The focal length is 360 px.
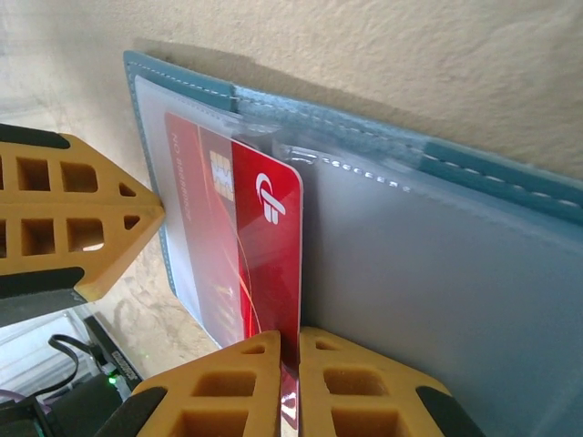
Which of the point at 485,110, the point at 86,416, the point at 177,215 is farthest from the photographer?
the point at 86,416

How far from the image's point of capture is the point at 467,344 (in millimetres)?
63

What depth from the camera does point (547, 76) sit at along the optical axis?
45 millimetres

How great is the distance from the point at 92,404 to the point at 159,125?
32.9cm

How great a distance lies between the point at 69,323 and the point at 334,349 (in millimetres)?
667

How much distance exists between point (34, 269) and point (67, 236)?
0.01 meters

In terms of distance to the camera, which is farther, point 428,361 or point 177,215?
point 177,215

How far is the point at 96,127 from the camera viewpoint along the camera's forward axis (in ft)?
0.55

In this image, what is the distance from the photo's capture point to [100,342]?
0.37 m

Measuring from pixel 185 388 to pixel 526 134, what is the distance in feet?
0.22

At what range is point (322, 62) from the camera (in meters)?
0.07

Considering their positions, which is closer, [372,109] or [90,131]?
[372,109]

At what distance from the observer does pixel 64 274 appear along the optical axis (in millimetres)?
99

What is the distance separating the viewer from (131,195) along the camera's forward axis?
0.406 ft

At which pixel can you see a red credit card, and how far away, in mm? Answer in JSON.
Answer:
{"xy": [269, 246], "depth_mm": 83}

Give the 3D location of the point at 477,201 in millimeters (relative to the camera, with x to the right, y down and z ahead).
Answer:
(29, -2, 54)

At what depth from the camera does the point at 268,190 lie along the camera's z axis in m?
0.07

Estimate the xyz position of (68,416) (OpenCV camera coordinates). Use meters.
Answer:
(-0.195, 0.177, 0.315)
